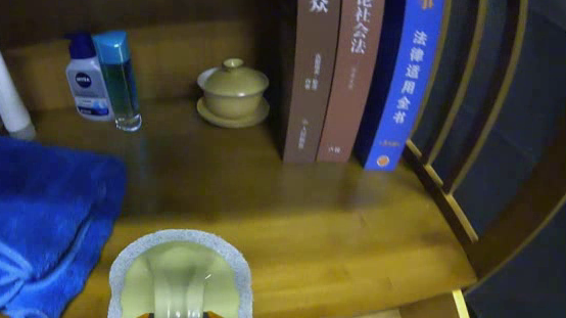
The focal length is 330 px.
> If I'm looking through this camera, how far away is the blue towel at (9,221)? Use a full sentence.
The camera sees the blue towel at (9,221) at a depth of 177 mm.
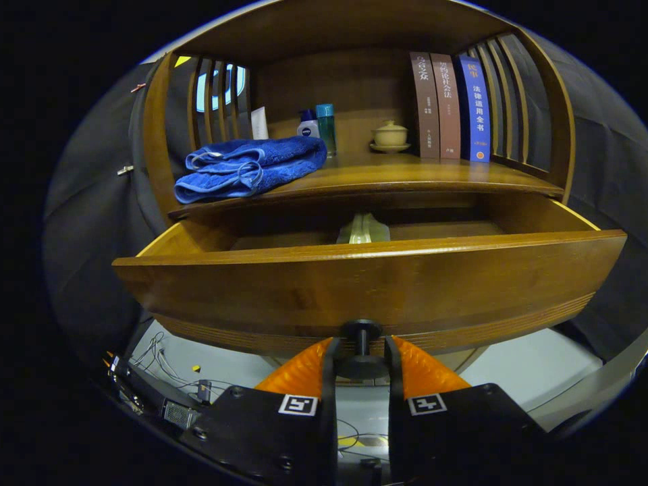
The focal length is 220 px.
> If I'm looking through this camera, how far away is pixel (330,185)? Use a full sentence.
The camera sees pixel (330,185) at a depth of 208 mm.
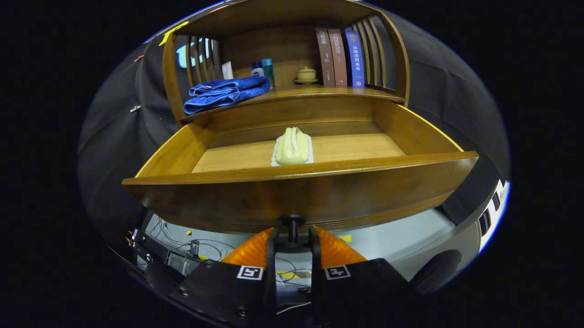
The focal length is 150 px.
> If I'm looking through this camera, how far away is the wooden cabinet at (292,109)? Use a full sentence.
The camera sees the wooden cabinet at (292,109) at a depth of 365 mm.
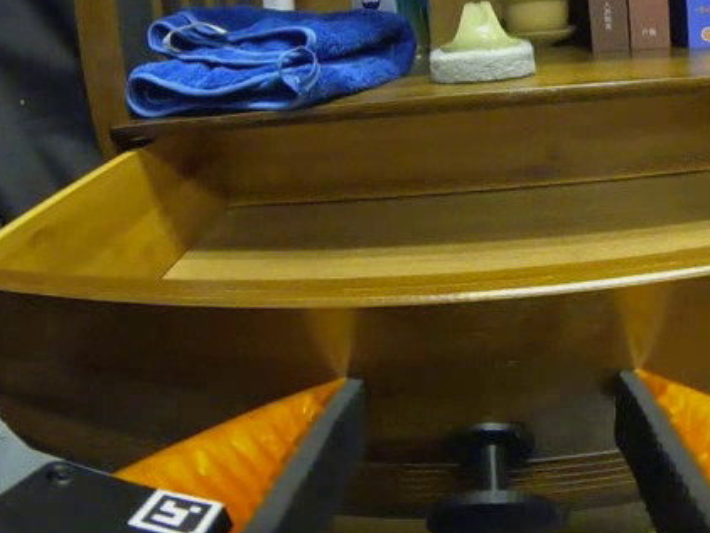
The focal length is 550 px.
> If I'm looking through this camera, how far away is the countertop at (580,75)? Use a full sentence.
The camera sees the countertop at (580,75) at a depth of 310 mm.
